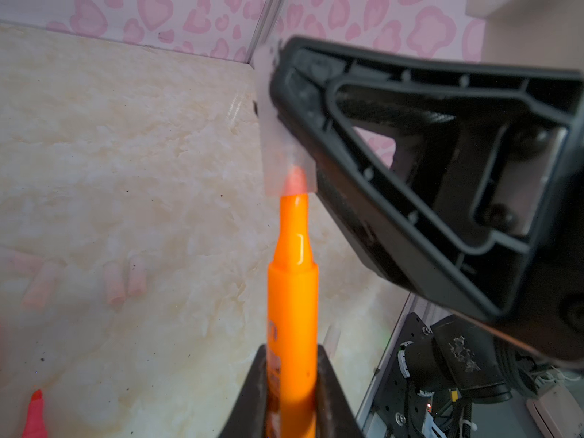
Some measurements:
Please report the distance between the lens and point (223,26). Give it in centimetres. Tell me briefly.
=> The camera is separated from point (223,26) by 62.4 centimetres.
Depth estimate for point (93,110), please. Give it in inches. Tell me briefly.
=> From the lens, point (93,110) is about 13.9 inches away.
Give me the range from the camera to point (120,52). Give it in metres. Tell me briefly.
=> Point (120,52) lies at roughly 0.454 metres from the camera.
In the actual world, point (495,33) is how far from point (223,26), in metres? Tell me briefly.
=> Point (223,26) lies at a distance from point (495,33) of about 0.702 metres.
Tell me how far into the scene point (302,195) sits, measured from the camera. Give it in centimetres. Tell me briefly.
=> The camera sees point (302,195) at a depth of 6.6 centimetres.
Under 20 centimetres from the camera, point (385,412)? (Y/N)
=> N
